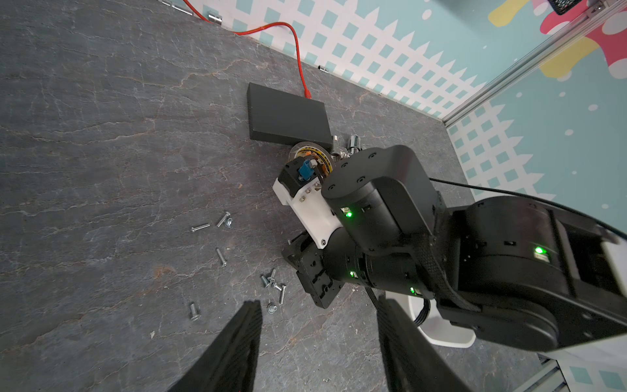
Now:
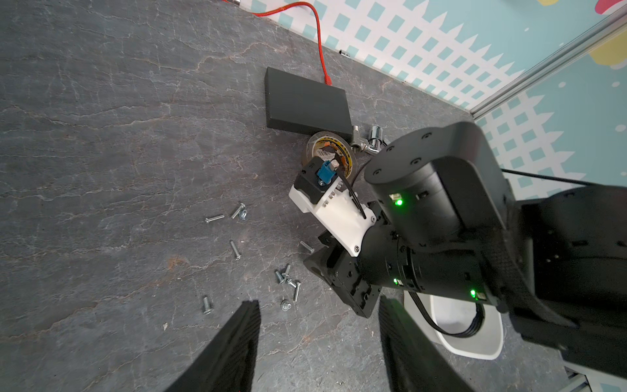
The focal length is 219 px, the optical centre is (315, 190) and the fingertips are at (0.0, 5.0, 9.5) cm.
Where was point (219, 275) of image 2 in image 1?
[205, 282]
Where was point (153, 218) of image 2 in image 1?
[139, 229]
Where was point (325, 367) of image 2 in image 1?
[311, 366]
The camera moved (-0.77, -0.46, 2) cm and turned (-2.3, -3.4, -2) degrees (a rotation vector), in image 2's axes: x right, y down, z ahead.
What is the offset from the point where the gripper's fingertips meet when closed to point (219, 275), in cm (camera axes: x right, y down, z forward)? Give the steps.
In image 1: (205, 282)
Lens distortion: small
Without the rotation = (205, 282) rotated by (2.3, 3.4, 2) degrees = (220, 266)
Parallax in y = 266 - 275 = -9 px, too small to triangulate
Depth by eye: about 25.8 cm
Right of the camera: about -11.4 cm
Down from the camera: about 9.5 cm
From the fingertips = (right, down, depth) - fingertips = (-11.4, 9.5, 25.8) - (0.0, 5.0, 9.5) = (-11.4, 4.5, 16.3) cm
Would closing now pinch that exact spot? no
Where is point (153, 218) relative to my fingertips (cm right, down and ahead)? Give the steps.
In image 1: (139, 229)
Lens distortion: small
Without the rotation = (139, 229) rotated by (2.3, 3.4, 2) degrees = (159, 213)
Parallax in x = 159 - 153 = 6 px, too small to triangulate
Depth by eye: about 25.0 cm
Right of the camera: about -18.6 cm
Down from the camera: about 3.0 cm
From the fingertips = (right, down, depth) - fingertips = (-18.6, 3.0, 25.0) - (0.0, 5.0, 9.5) = (-18.6, -2.0, 15.5) cm
Would closing now pinch that exact spot? no
